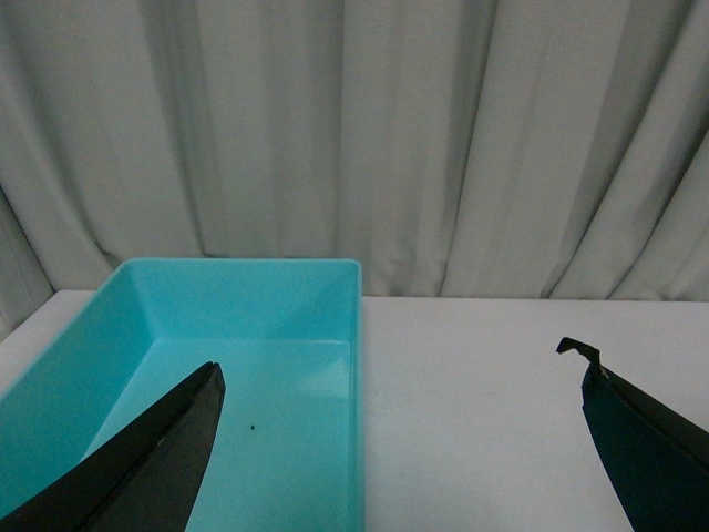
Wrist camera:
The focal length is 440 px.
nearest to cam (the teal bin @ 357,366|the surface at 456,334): the teal bin @ 357,366
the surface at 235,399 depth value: 42 cm
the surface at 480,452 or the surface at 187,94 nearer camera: the surface at 480,452
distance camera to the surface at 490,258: 54 cm
